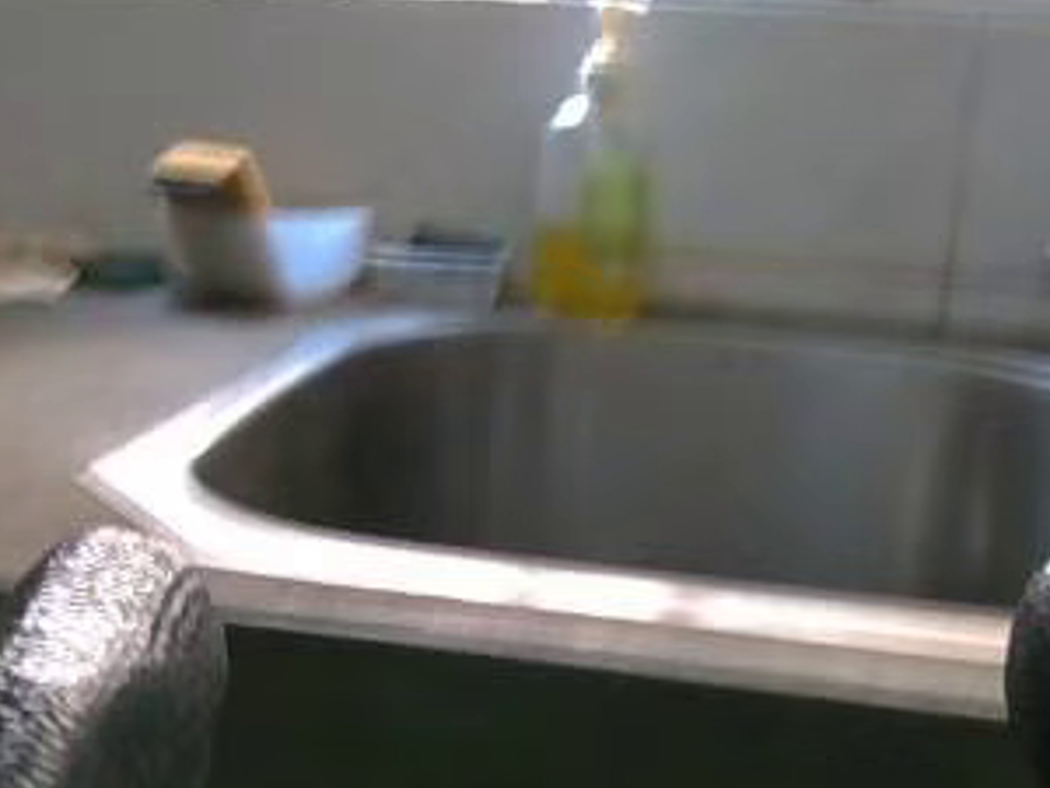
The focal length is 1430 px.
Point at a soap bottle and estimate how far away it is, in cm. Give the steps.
Pixel: (596, 180)
Edge pixels: (543, 146), (641, 154)
Size in the image = sqrt((641 - 543)**2 + (154 - 146)**2) = 98 px
Real size ~ 6.0 cm
Depth = focal length * real size / size in the image = 1430 * 6.0 / 98 = 87.6 cm
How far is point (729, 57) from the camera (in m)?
0.867
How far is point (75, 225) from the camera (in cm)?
98.0
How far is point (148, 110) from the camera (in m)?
0.950
